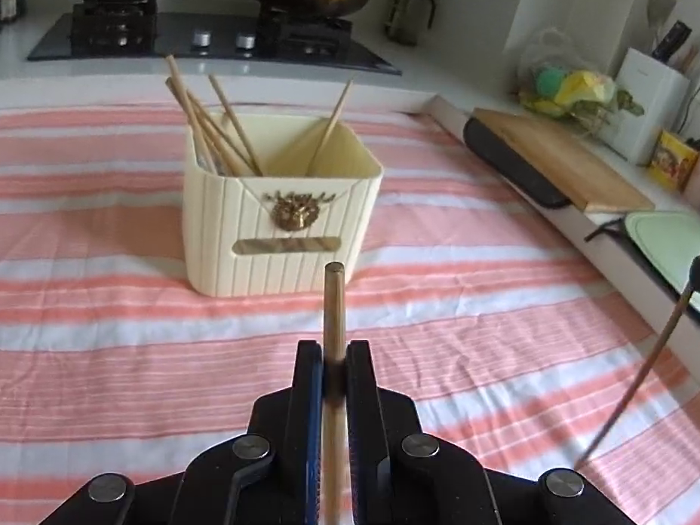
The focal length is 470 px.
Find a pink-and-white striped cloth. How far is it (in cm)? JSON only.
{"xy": [32, 341], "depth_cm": 31.8}
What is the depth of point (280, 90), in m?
0.784
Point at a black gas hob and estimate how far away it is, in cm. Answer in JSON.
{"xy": [129, 31], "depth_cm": 82.9}
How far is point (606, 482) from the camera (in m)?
0.313
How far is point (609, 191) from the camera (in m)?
0.651
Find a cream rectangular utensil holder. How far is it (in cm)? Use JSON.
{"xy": [255, 235], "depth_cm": 38.1}
